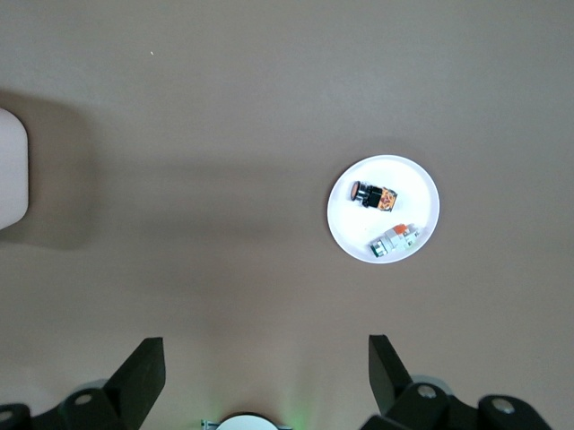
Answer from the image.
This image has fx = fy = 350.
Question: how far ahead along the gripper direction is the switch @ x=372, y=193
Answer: 40.0 centimetres

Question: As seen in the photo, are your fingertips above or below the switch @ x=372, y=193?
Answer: below

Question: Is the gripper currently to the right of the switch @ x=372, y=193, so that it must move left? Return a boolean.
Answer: false

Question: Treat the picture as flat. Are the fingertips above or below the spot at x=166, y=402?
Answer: above

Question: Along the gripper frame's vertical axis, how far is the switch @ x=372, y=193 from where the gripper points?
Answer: up by 5.0 centimetres

